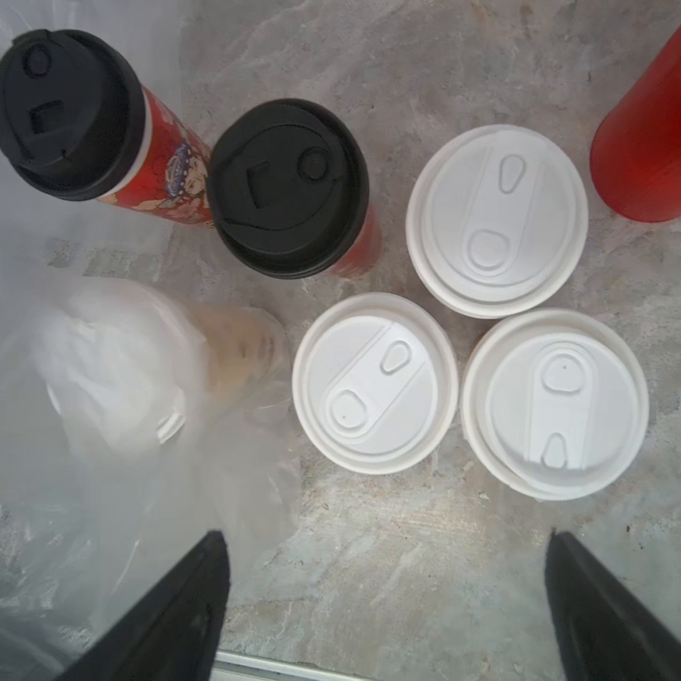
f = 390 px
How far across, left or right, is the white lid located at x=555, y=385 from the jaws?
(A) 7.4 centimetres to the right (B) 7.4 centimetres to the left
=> A
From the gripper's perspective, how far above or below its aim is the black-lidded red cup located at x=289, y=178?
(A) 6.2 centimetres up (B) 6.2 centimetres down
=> A
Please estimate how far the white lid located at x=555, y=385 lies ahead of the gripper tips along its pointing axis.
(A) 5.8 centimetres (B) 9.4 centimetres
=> B
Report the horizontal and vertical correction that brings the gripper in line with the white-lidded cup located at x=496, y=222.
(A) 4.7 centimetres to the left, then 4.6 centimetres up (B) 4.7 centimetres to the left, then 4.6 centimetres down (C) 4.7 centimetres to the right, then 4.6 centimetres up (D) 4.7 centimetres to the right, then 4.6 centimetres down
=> C
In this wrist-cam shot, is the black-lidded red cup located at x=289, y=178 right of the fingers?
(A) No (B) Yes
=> A
